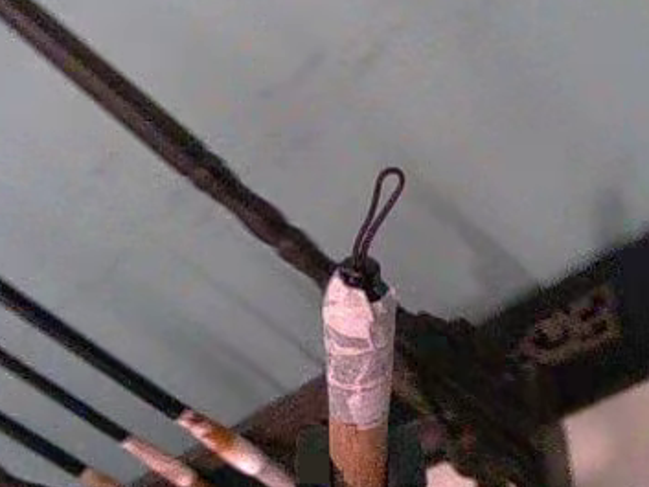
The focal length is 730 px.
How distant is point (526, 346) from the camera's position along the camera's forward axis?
38.3cm

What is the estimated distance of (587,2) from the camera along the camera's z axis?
0.307 m

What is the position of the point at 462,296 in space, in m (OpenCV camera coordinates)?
(0.082, 0.031, 0.431)

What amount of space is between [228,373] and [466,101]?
0.883 feet

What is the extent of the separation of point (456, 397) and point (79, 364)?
34.3 centimetres

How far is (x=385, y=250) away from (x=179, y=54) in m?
0.158

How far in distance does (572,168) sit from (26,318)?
263 millimetres

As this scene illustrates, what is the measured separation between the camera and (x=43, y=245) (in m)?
0.459

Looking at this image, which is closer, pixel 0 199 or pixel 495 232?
pixel 495 232

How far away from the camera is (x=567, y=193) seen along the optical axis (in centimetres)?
37.3

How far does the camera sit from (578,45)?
12.59 inches

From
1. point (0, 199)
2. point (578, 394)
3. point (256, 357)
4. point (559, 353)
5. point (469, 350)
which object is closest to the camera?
point (469, 350)

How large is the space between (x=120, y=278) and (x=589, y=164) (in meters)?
0.291

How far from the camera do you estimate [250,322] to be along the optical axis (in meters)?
0.476

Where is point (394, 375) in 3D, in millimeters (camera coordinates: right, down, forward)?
(27, 51, 279)

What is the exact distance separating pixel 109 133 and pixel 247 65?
93mm

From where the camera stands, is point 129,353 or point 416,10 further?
point 129,353

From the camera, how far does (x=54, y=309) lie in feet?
1.640

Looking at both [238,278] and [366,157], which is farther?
[238,278]

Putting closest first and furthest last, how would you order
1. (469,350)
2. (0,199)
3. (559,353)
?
1. (469,350)
2. (559,353)
3. (0,199)

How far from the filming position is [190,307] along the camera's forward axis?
1.562ft

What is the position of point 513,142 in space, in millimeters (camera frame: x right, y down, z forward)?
(94, -50, 358)

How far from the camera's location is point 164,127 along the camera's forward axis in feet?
0.774
